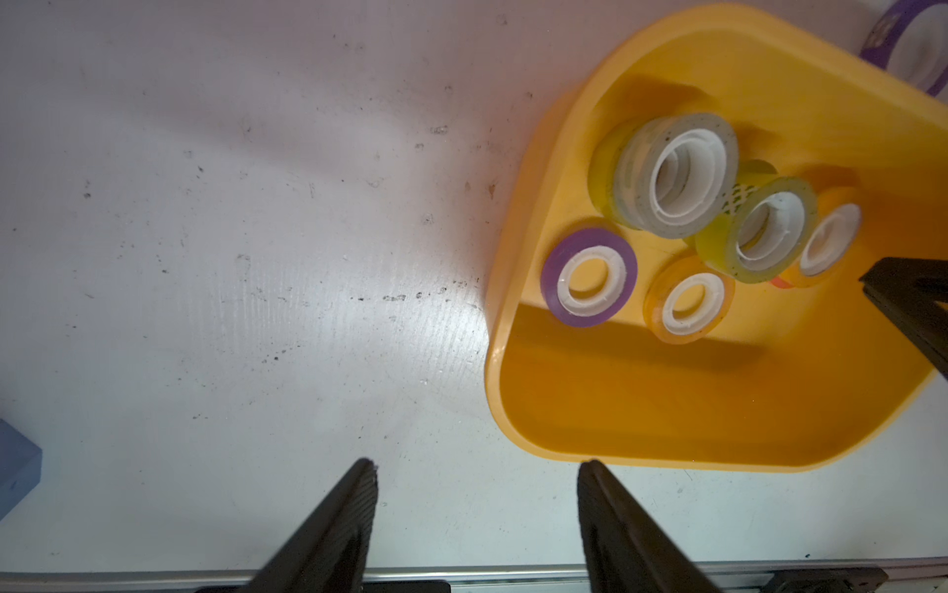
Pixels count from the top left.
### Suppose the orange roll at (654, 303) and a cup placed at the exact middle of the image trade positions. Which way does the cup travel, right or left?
right

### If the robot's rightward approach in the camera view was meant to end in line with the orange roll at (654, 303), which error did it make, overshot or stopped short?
stopped short

